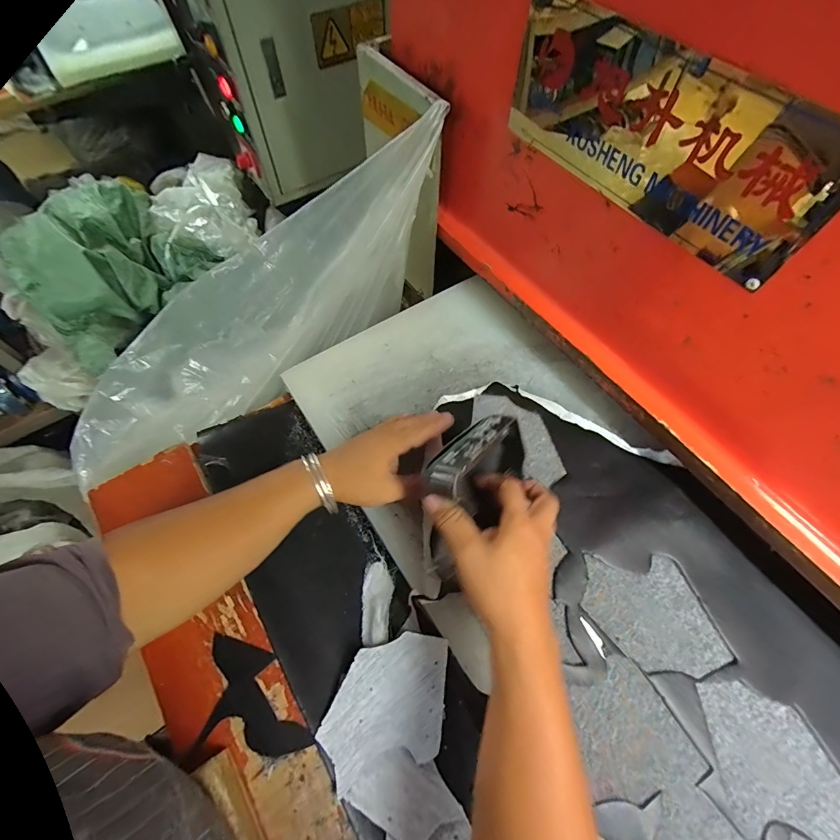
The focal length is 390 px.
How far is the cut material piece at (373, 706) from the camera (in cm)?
35.3
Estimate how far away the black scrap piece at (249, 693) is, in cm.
35.8
